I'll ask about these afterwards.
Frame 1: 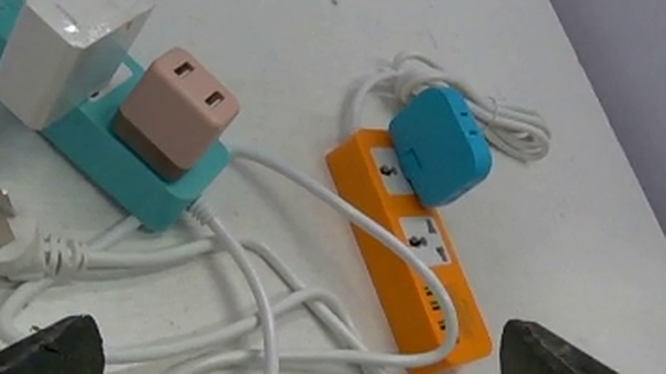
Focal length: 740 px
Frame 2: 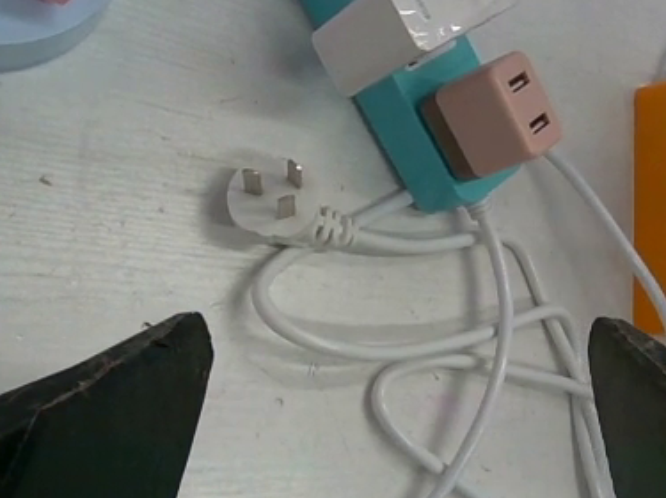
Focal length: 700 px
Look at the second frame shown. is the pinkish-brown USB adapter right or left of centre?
Right.
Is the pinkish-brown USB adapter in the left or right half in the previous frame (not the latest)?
Left.
